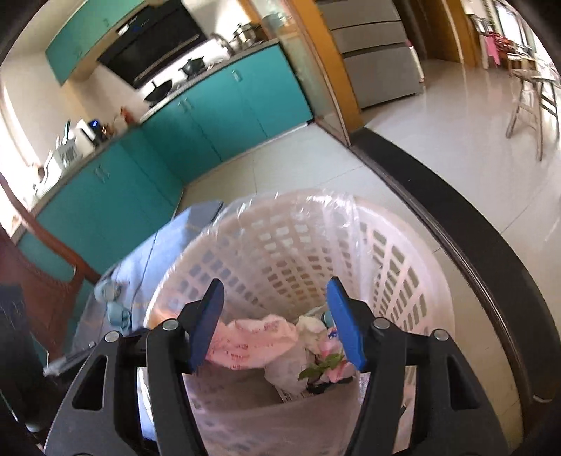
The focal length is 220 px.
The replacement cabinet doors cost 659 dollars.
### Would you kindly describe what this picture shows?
A gripper with two dark fingers reaches into a white perforated basket lined with clear plastic and holding pink and white items, in a kitchen with teal cabinets and a pale tiled floor.

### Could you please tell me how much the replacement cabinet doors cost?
659 dollars

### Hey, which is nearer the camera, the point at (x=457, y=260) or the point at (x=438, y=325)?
the point at (x=438, y=325)

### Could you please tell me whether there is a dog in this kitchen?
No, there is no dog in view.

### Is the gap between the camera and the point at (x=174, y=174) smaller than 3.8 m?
yes

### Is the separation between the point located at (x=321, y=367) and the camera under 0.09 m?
no

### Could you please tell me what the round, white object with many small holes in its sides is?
It is a plastic basket or bin.

